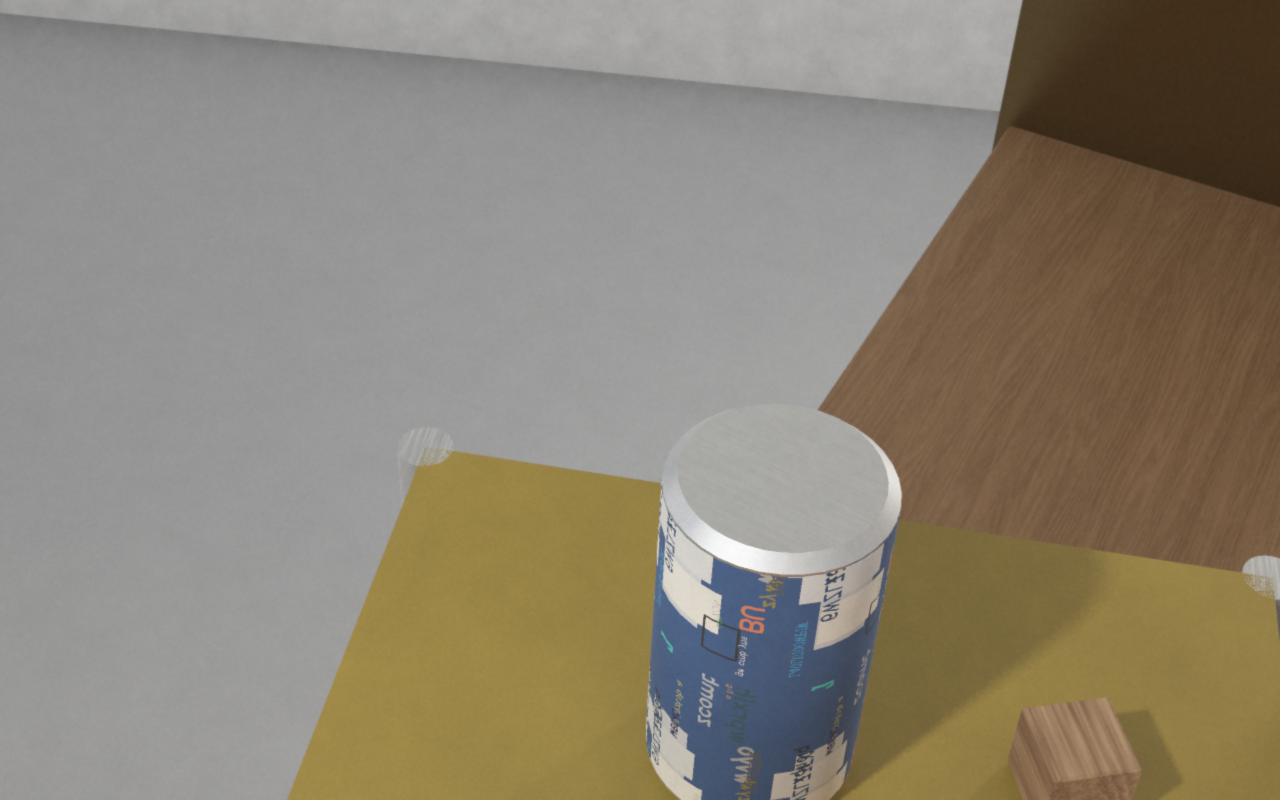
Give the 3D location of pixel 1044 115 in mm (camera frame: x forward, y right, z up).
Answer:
(1513, 340, 239)

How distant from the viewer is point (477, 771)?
565mm

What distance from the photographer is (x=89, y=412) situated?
257.9 cm

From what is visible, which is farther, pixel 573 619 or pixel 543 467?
pixel 543 467

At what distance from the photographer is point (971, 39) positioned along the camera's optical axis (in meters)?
3.158

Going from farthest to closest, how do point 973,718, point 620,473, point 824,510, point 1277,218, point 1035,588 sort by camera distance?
point 620,473, point 1277,218, point 1035,588, point 973,718, point 824,510

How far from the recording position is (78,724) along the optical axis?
2175 millimetres

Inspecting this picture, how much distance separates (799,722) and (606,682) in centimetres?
9.5

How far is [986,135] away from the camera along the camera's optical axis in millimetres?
3188

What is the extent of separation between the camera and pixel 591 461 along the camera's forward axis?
254.3 cm

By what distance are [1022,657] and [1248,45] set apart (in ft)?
3.046

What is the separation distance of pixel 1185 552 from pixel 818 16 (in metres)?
2.137

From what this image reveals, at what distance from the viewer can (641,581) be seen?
24.65 inches

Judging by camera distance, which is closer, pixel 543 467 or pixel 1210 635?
pixel 1210 635

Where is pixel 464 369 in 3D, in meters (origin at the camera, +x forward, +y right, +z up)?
(2.677, -0.261, 0.045)

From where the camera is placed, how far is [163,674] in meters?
2.236

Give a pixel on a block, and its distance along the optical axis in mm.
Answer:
(1073, 753), 544 mm

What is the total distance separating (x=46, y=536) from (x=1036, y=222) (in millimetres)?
1503
